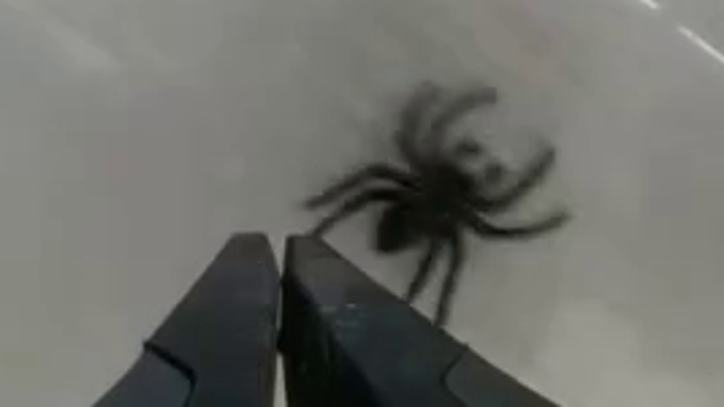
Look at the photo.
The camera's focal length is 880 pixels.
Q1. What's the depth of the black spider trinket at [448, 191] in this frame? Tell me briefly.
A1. Measured from the camera, the black spider trinket at [448, 191] is 0.124m away.

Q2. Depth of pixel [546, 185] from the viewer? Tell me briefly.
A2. The distance from the camera to pixel [546, 185] is 0.124m.

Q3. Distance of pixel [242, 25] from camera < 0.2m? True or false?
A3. True

